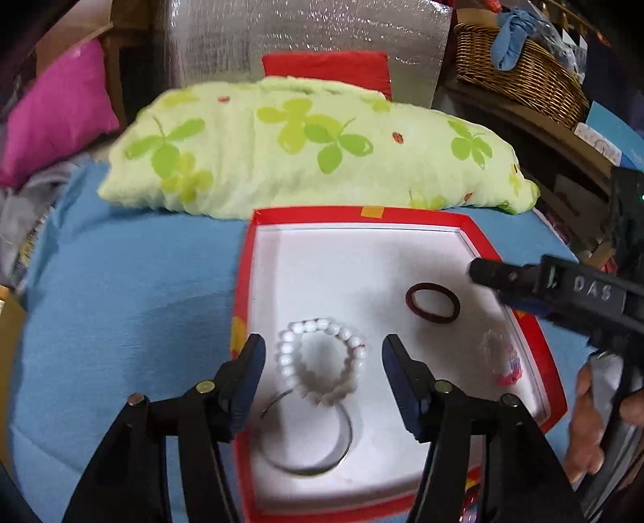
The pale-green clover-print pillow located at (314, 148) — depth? Looks like 10.8 in.
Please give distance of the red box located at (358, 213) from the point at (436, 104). It comes to 35.0 in.
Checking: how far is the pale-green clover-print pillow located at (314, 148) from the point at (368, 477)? Roughly 12.9 in in a straight line.
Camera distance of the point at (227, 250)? The point at (227, 250) sits about 9.7 in away.
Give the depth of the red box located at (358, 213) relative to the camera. The camera is 10.2 in from the red box located at (358, 213).
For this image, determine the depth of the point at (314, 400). Depth: 6.0 in.
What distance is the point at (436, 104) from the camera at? The point at (436, 104) sits about 29.0 in away.
